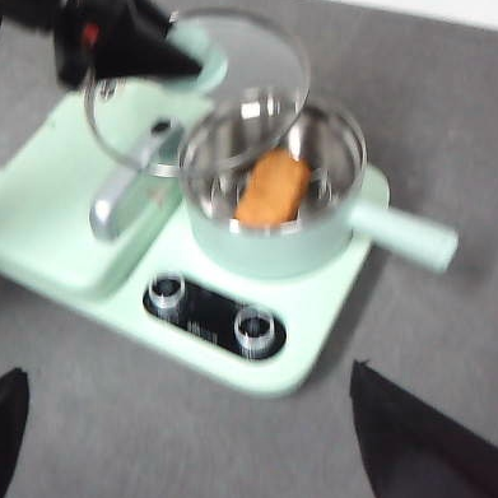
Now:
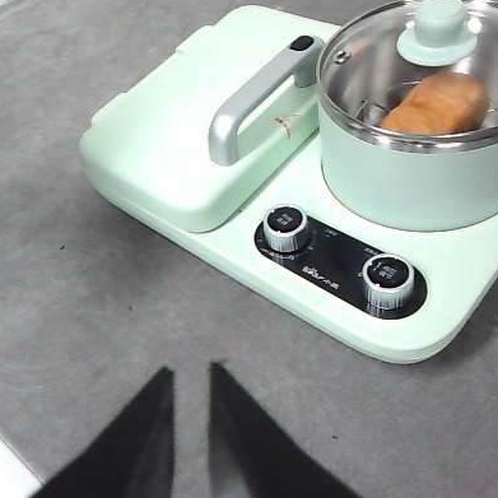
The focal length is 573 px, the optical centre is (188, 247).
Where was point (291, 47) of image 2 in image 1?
[152, 130]
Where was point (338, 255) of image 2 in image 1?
[213, 309]
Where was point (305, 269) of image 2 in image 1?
[188, 323]
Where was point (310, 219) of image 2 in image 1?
[187, 283]
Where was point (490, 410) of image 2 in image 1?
[345, 419]
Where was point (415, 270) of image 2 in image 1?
[275, 321]
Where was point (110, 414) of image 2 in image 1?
[36, 478]
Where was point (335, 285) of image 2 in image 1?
[214, 336]
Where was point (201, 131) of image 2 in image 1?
[82, 209]
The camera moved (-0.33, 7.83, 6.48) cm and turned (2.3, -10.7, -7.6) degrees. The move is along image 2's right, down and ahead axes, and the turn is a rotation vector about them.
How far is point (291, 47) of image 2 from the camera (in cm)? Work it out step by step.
In image 1: (152, 130)
Lens distortion: small
Without the rotation = (152, 130) rotated by (-2.3, 10.7, 7.6) degrees = (273, 156)
Disparity in y = 156 - 47 = 109 px
Pixels from centre = 156 - 247 = -91 px
Depth = (focal length * move down - pixels from centre * move ahead) / disparity = (573 * 7.83 - (-91) * 6.48) / 109 = (4486.59 - (-589.68)) / 109 = 5076.27 / 109 = 46.6 cm
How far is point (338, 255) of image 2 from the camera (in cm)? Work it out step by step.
In image 1: (213, 309)
Lens distortion: small
Without the rotation = (213, 309) rotated by (-2.3, 10.7, 7.6) degrees = (312, 344)
Disparity in y = 344 - 255 = 89 px
Pixels from centre = 344 - 247 = 97 px
Depth = (focal length * move down - pixels from centre * move ahead) / disparity = (573 * 7.83 - 97 * 6.48) / 89 = (4486.59 - 628.56) / 89 = 3858.03 / 89 = 43.3 cm
